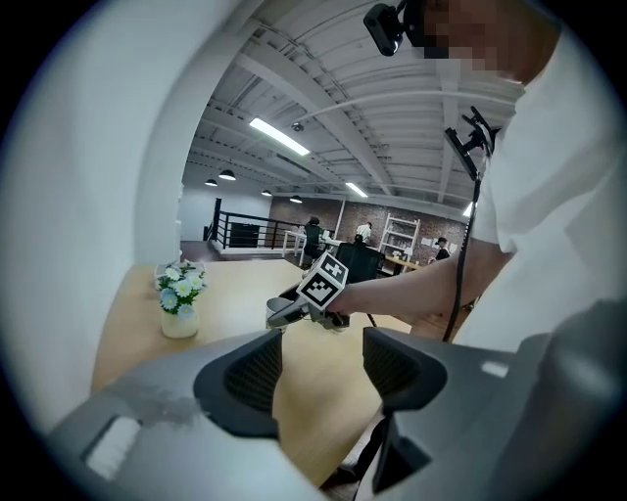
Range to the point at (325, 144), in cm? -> Roughly 283.9 centimeters
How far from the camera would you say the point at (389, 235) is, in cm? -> Roughly 440.9 centimeters
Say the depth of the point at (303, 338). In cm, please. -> Roughly 43.0 centimeters
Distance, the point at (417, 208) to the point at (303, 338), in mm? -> Roughly 4945 millimeters
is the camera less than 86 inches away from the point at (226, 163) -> No
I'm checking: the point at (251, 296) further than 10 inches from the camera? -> Yes
